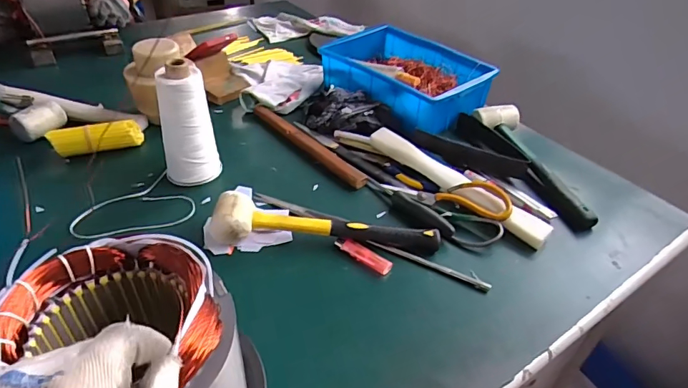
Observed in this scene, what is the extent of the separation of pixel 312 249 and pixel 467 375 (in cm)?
23.5

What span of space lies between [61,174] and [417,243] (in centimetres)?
58.5

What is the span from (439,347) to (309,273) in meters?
0.176

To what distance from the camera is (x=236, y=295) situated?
21.13 inches

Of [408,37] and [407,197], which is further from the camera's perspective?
[408,37]

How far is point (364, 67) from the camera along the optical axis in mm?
838

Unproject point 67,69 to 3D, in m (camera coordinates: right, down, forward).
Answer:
(-0.593, -0.266, 0.984)

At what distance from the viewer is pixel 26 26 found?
96.9 cm

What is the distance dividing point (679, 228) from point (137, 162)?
834mm

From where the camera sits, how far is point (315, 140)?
0.767 meters

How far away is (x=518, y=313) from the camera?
0.530 metres

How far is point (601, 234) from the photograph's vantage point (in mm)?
655

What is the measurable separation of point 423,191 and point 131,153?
48.2cm

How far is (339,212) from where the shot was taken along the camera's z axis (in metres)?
0.653

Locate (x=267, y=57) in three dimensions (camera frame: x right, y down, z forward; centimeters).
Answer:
(-17.2, -30.4, 102.5)

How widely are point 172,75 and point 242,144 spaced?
203mm

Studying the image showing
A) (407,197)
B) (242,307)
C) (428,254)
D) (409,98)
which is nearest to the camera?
(242,307)

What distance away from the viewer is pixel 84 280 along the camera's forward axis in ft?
1.117

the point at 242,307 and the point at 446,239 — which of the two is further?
the point at 446,239

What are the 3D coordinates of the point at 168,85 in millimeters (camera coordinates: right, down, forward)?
(-224, -138, 586)

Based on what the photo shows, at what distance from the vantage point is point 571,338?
518mm

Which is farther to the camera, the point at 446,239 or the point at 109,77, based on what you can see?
the point at 109,77

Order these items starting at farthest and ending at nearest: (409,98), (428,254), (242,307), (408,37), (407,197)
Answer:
(408,37), (409,98), (407,197), (428,254), (242,307)
